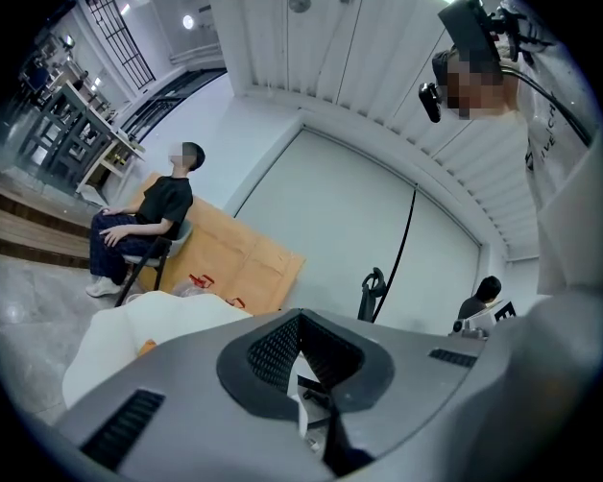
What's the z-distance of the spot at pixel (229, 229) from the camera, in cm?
110.2
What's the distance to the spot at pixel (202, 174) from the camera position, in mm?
1246
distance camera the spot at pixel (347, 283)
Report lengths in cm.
130.5
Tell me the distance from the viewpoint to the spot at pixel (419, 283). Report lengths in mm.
1340
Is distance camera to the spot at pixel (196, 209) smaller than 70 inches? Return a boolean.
True
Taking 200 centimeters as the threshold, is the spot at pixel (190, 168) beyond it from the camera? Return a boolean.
False
